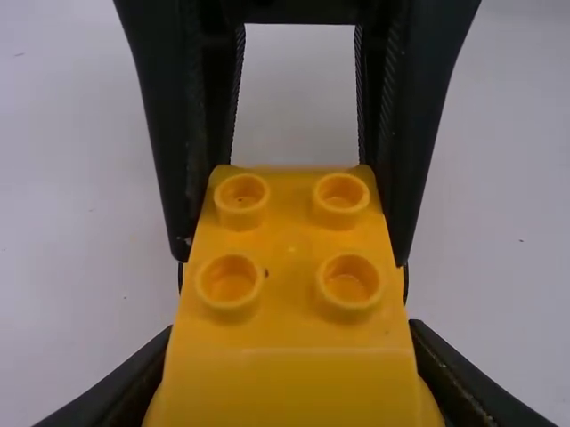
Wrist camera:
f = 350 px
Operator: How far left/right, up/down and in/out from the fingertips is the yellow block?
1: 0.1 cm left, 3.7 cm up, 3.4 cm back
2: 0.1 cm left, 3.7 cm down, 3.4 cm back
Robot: 1: 0.1 cm left, 3.7 cm up, 3.4 cm back
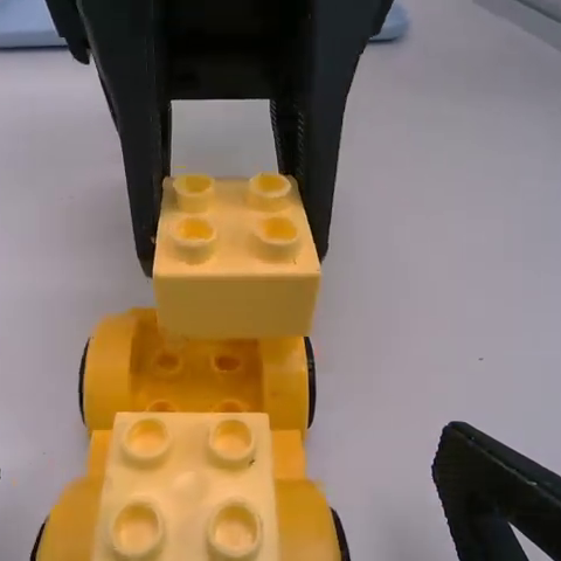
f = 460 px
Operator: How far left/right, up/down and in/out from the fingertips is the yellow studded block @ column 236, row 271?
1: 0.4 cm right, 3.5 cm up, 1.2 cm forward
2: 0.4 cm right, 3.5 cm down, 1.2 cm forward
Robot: 1: 0.4 cm right, 3.5 cm up, 1.2 cm forward
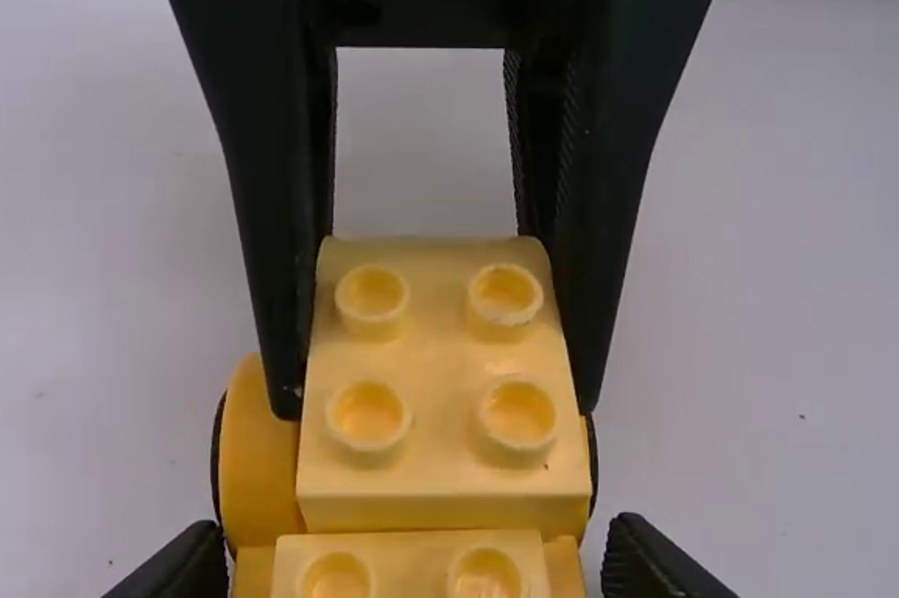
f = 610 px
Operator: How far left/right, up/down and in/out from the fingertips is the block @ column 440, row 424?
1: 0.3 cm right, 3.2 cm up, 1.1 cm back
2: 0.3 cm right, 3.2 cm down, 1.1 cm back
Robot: 1: 0.3 cm right, 3.2 cm up, 1.1 cm back
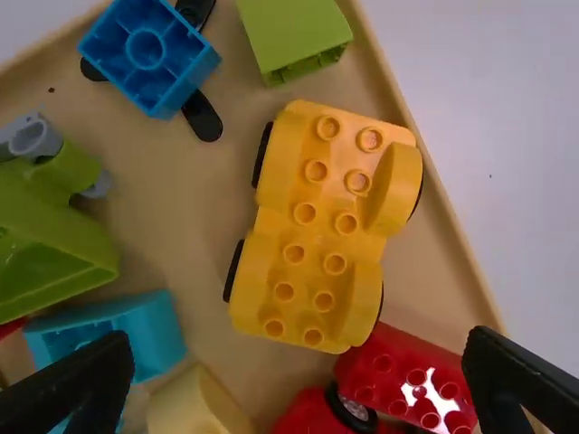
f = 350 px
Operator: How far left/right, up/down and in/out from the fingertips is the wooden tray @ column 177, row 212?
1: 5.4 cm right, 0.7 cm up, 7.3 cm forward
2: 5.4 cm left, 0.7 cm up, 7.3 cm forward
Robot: 2: 5.4 cm left, 0.7 cm up, 7.3 cm forward
